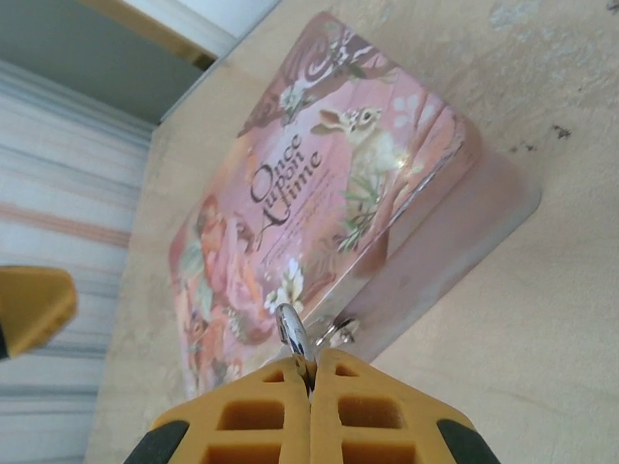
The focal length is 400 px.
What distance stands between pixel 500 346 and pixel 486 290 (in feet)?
0.101

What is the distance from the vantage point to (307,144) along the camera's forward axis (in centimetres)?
24.0

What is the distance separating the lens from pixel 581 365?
179 mm

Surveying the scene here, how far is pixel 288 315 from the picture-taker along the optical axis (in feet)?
0.303

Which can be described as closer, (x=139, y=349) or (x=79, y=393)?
(x=139, y=349)

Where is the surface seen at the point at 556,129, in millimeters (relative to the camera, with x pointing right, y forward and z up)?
(135, 214, 56)

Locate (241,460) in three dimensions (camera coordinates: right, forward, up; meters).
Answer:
(-0.011, 0.061, -0.035)

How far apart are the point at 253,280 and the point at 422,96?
0.473 ft

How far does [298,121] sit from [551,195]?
152 millimetres

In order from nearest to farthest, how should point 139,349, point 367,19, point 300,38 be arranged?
point 300,38 → point 367,19 → point 139,349

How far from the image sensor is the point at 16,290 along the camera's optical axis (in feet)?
0.799

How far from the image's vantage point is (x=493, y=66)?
25.4 centimetres

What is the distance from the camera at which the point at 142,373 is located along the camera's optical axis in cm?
56.2

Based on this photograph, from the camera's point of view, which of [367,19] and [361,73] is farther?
[367,19]

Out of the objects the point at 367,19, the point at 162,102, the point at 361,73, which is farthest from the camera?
the point at 162,102

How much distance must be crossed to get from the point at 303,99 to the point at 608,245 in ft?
0.610

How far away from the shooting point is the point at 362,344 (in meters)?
0.243

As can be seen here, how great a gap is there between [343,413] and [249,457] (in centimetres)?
2.0

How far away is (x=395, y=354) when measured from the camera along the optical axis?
25.5cm

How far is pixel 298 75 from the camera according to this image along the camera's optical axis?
0.881ft

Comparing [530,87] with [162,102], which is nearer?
[530,87]

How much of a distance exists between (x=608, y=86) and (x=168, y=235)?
0.567 metres

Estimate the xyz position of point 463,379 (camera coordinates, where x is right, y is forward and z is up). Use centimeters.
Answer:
(8.5, 21.8, -8.2)
